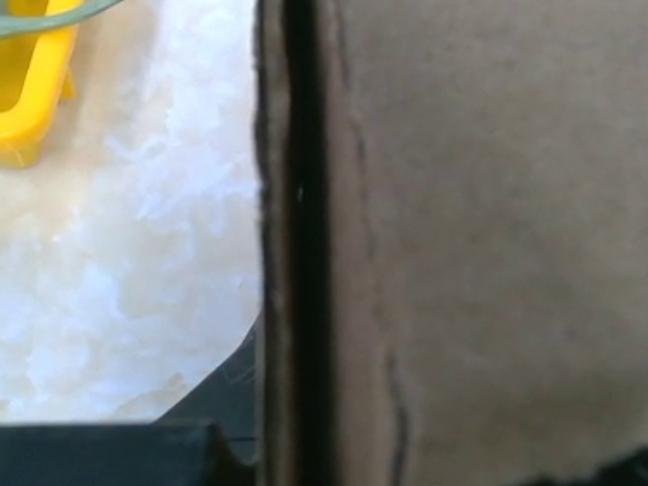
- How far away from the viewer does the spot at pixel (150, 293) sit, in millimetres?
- approx. 298 millimetres
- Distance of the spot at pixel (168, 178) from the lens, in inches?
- approx. 12.5 inches
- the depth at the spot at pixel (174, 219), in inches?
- approx. 12.2 inches
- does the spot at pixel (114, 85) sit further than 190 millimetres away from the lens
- yes
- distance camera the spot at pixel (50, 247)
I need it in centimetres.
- approx. 29.5 centimetres
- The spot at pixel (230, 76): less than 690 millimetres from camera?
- yes
